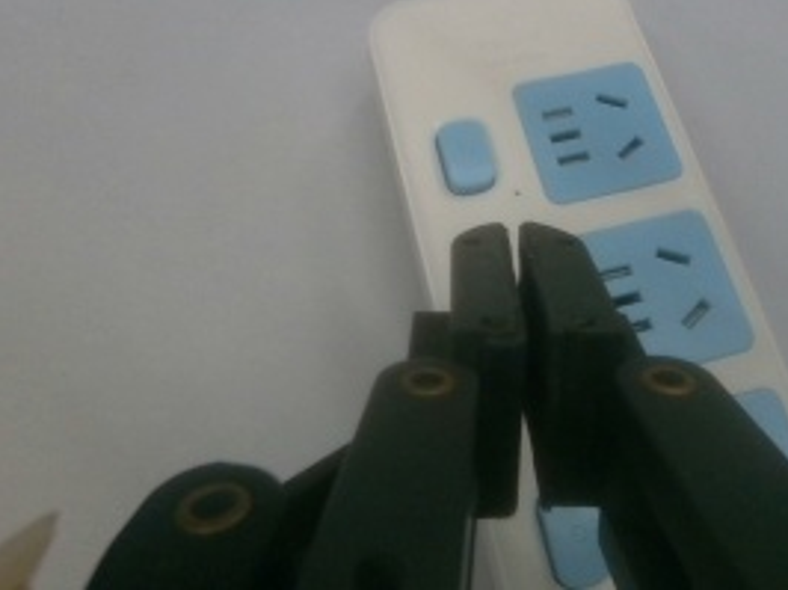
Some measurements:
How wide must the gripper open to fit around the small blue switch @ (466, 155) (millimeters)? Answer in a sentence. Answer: The small blue switch @ (466, 155) is approximately 11 mm in width.
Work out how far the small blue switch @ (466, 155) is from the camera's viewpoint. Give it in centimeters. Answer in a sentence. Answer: The camera sees the small blue switch @ (466, 155) at a depth of 15.0 cm.
